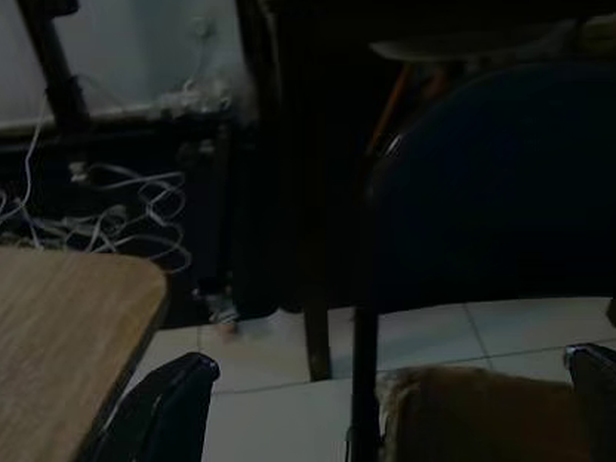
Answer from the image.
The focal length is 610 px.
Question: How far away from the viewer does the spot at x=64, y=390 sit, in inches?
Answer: 10.0

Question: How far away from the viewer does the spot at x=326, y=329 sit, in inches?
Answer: 42.7

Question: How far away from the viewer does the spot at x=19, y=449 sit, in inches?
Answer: 9.1

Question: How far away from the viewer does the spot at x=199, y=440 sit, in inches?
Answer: 3.9

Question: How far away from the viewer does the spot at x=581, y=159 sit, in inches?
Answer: 17.7

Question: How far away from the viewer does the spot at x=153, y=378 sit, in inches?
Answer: 3.7

